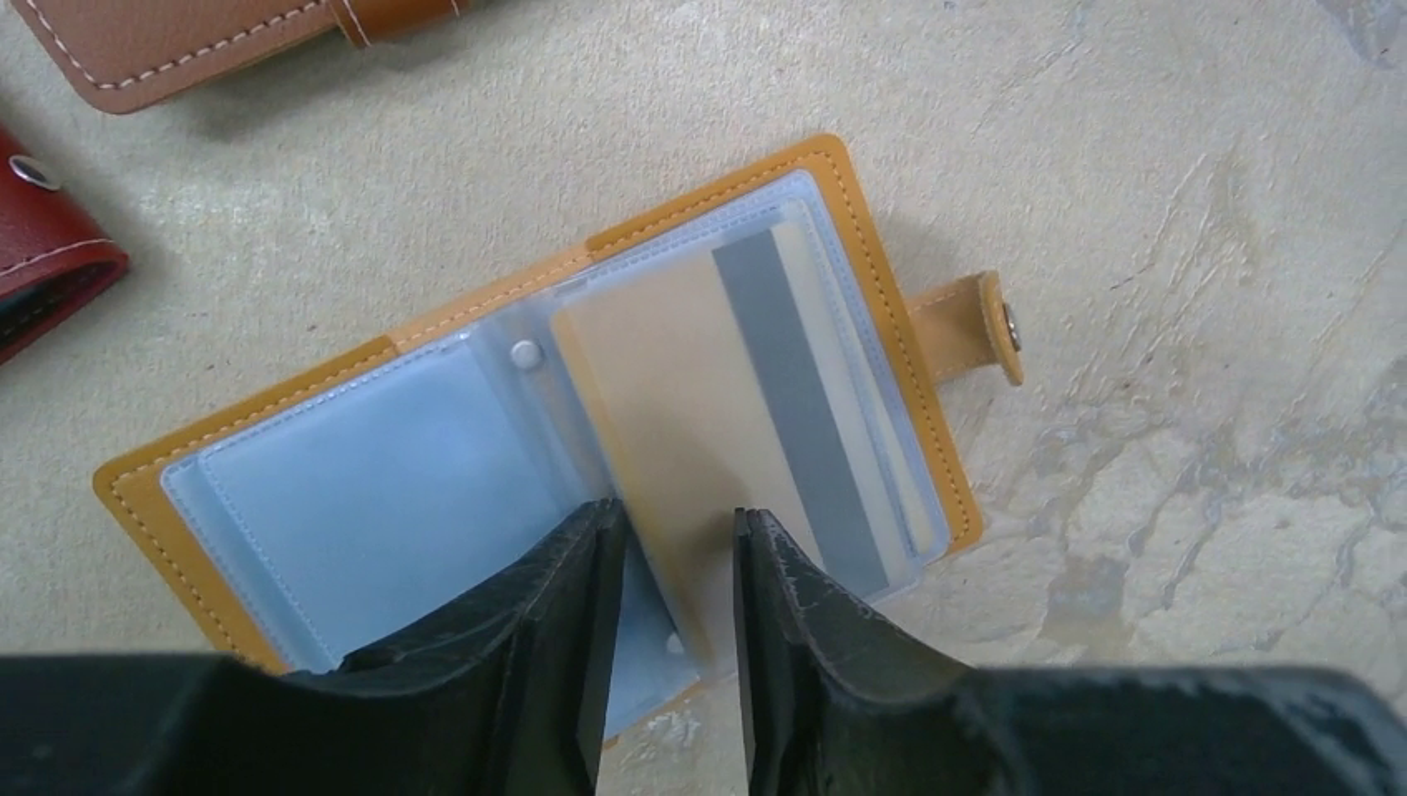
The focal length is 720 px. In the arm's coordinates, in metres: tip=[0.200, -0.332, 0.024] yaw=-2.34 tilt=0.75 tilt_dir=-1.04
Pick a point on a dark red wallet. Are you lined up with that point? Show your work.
Dark red wallet: pixel (60, 261)
Where the gripper would land, going straight down: (675, 517)
Error right in the picture: about -0.100 m
Error up in the picture: about 0.050 m
Picture right, in the arm's axes = (cos(yaw), sin(yaw)) = (cos(-2.34), sin(-2.34)) = (-0.696, -0.718)
Picture up, in the arm's axes = (-sin(yaw), cos(yaw)) = (0.718, -0.696)
Move = error right * picture right + error up * picture up = -0.100 * (-0.696, -0.718) + 0.050 * (0.718, -0.696) = (0.105, 0.037) m
New position = tip + move = (0.200, -0.332) + (0.105, 0.037) = (0.305, -0.295) m
Length of the move = sqrt(0.105^2 + 0.037^2) = 0.111 m
Lined up (within 0.02 m)? 0.111 >= 0.02, so no
